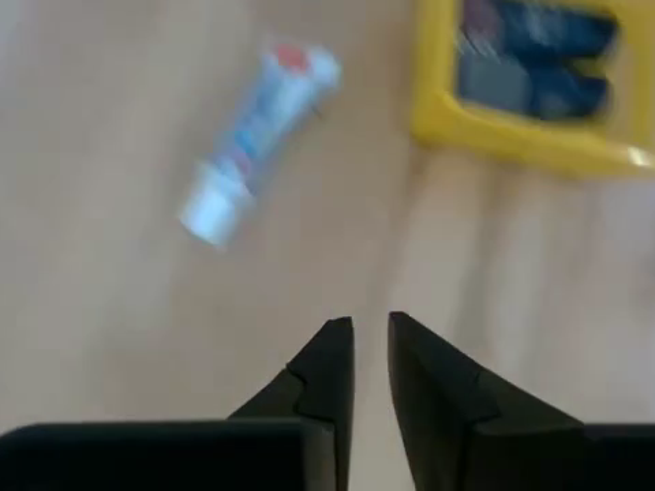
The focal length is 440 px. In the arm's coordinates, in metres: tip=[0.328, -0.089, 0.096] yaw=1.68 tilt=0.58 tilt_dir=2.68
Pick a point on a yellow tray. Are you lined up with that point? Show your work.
Yellow tray: pixel (651, 138)
Going straight down, the gripper lands at: (274, 318)
Error right in the picture ≈ 0.197 m
Error up in the picture ≈ 0.096 m
Picture right, in the arm's axes = (cos(yaw), sin(yaw)) = (cos(1.68), sin(1.68)) = (-0.109, 0.994)
Picture up, in the arm's axes = (-sin(yaw), cos(yaw)) = (-0.994, -0.109)
Move = error right * picture right + error up * picture up = 0.197 * (-0.109, 0.994) + 0.096 * (-0.994, -0.109) = (-0.117, 0.185) m
Goal = tip + move = (0.328, -0.089) + (-0.117, 0.185) = (0.211, 0.096) m
Distance to move = sqrt((-0.117)^2 + 0.185^2) = 0.219 m
Lined up (within 0.02 m)? 0.219 >= 0.02, so no
